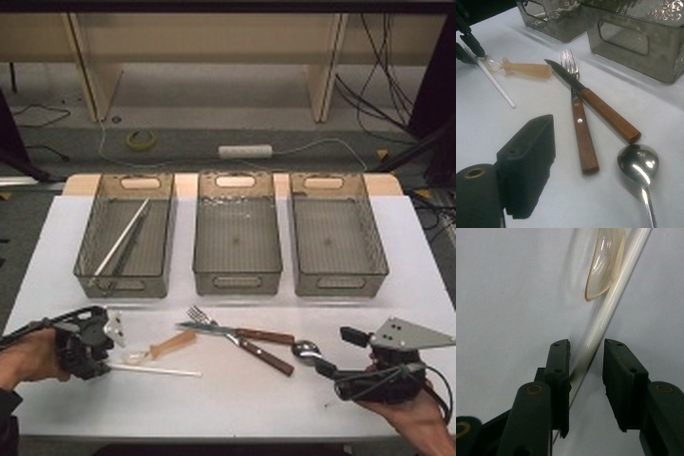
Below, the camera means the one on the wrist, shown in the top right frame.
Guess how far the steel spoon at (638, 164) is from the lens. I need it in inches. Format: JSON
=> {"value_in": 7}
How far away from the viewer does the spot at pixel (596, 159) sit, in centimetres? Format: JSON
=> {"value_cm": 19}
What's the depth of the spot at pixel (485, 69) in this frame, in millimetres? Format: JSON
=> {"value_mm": 364}
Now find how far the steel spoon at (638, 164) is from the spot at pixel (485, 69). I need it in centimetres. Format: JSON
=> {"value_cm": 30}
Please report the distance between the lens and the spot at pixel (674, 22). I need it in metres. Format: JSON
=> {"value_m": 0.35}
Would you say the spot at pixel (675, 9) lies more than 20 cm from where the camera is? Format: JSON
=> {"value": true}
